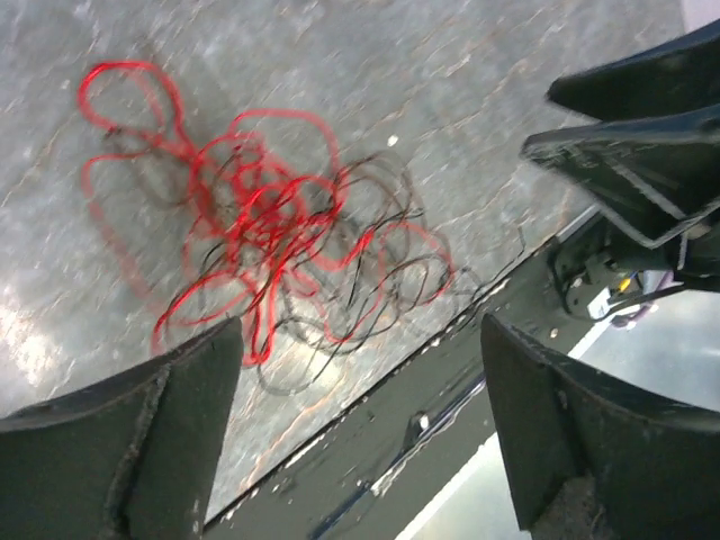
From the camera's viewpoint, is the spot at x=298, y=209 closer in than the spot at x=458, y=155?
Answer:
yes
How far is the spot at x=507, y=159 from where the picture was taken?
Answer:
Close to 38.3 centimetres.
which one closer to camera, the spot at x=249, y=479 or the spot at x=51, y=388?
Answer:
Going with the spot at x=51, y=388.
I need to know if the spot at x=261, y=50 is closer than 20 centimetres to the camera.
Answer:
no
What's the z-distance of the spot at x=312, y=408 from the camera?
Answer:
I'd estimate 30.2 centimetres.
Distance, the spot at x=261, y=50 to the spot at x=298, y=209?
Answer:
Best guess: 9.9 centimetres.
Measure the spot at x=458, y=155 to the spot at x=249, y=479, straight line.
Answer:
About 28.1 centimetres apart.
